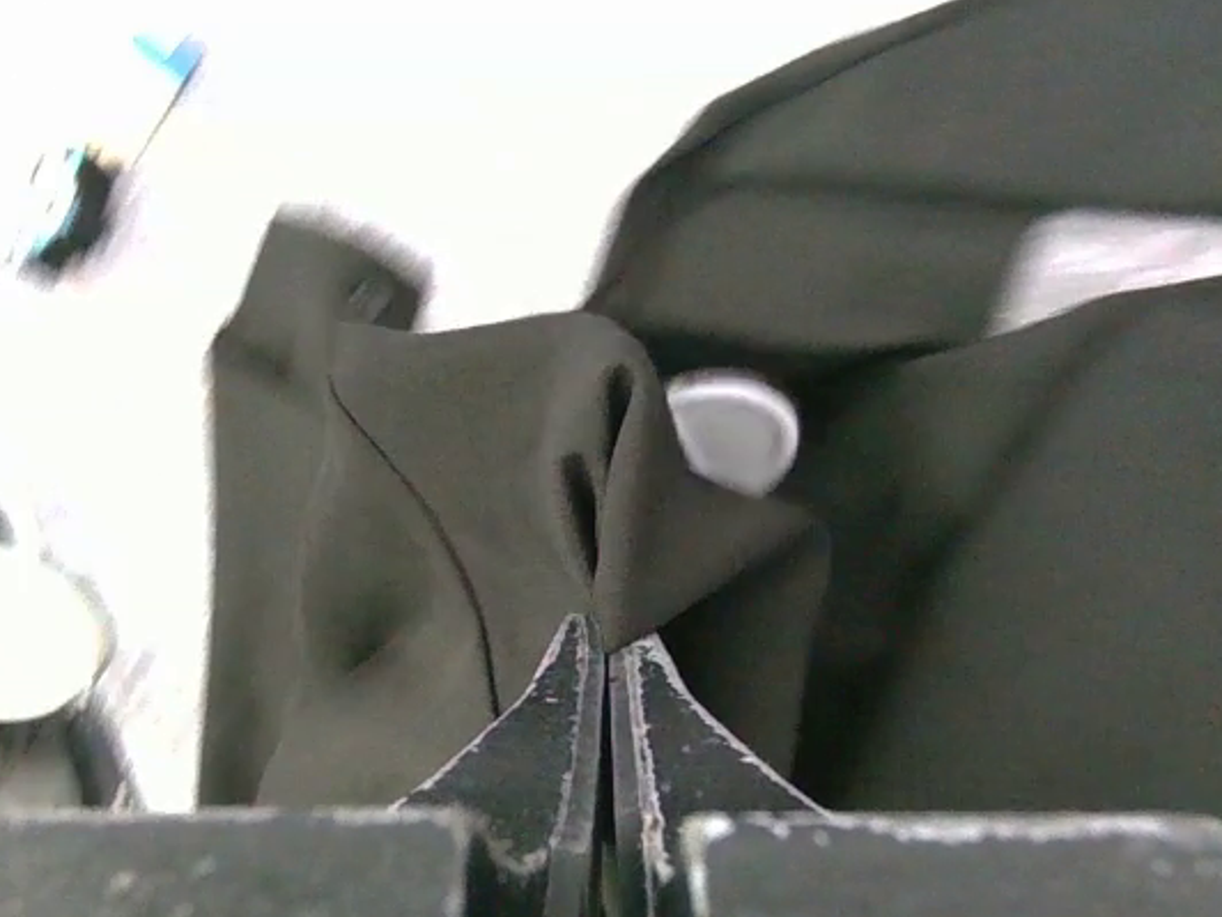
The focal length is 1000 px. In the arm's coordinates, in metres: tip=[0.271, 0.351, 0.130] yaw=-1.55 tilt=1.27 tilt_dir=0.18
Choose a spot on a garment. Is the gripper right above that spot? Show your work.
Garment: pixel (1163, 564)
Spot straight below the gripper: (798, 717)
Error right in the picture ≈ 0.078 m
Error up in the picture ≈ 0.019 m
Picture right, in the arm's axes = (cos(yaw), sin(yaw)) = (cos(-1.55), sin(-1.55)) = (0.021, -1.000)
Picture up, in the arm's axes = (-sin(yaw), cos(yaw)) = (1.000, 0.021)
Move = error right × picture right + error up × picture up = 0.078 × (0.021, -1.000) + 0.019 × (1.000, 0.021) = (0.021, -0.078) m
New position = tip + move = (0.271, 0.351) + (0.021, -0.078) = (0.292, 0.273) m
Distance to move = √(0.021² + (-0.078)²) = 0.081 m
Lined up (within 0.02 m)? 0.081 ≥ 0.02, so no
